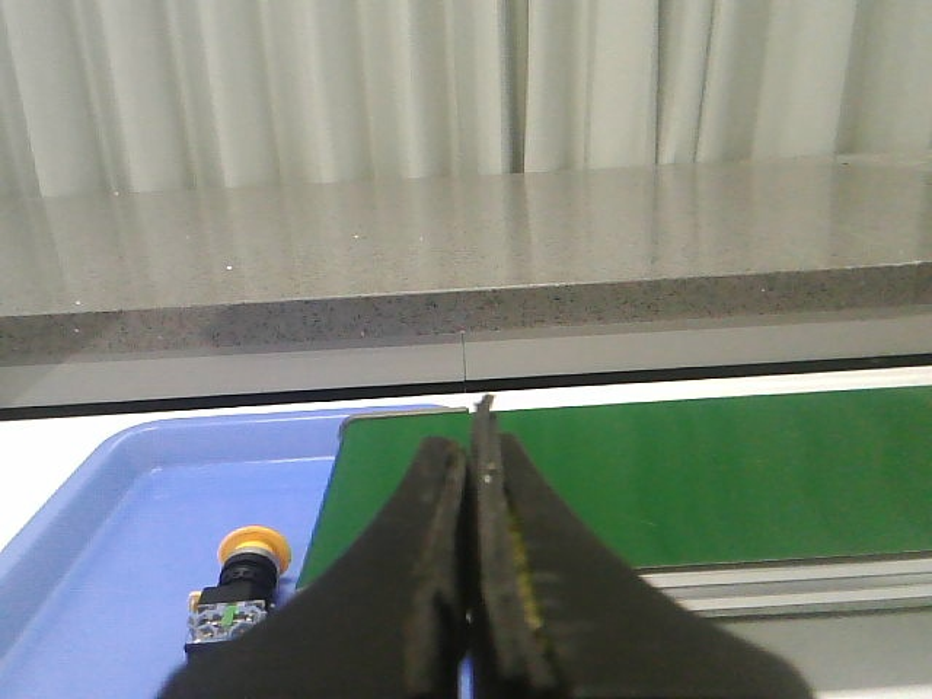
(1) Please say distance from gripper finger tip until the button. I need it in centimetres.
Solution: 28.5 cm
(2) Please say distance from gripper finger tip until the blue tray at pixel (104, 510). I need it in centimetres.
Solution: 43.2 cm
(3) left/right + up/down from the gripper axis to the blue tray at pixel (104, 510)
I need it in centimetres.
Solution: 23.0 cm to the left, 20.7 cm down
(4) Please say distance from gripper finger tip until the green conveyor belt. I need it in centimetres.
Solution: 27.7 cm
